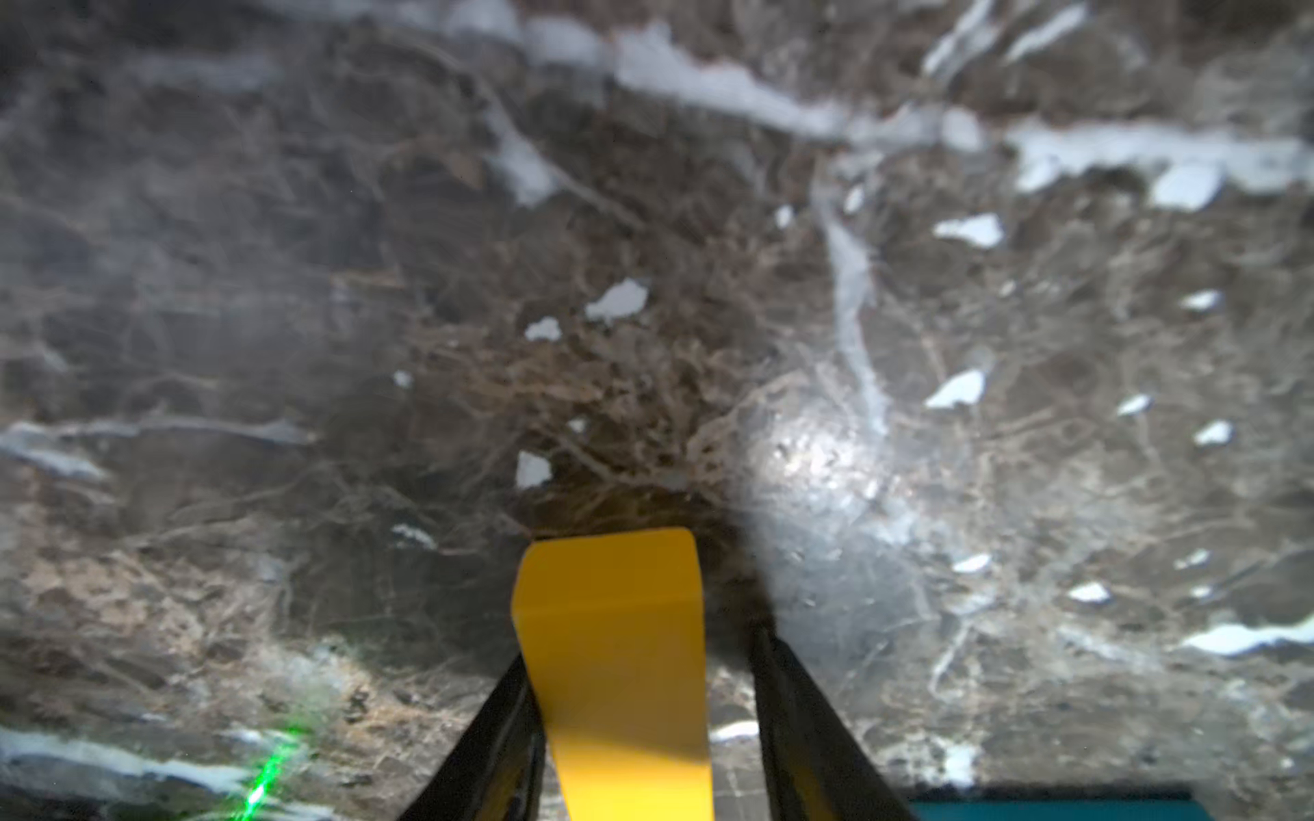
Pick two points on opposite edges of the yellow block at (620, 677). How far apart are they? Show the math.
Real span ≈ 2.9 cm
Edges: (531, 683), (705, 673)
Span in the image = √((705 − 531)² + (683 − 673)²) = 174 px
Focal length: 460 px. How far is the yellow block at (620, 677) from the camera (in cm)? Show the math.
Depth = focal length × real span ÷ span in the image = 460 × 2.9 ÷ 174 = 7.7 cm
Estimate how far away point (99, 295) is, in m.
0.063
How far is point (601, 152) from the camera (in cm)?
5.7
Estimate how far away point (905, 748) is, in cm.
10.6
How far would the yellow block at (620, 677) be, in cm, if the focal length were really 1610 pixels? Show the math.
Depth = focal length × real span ÷ span in the image = 1610 × 2.9 ÷ 174 = 26.8 cm
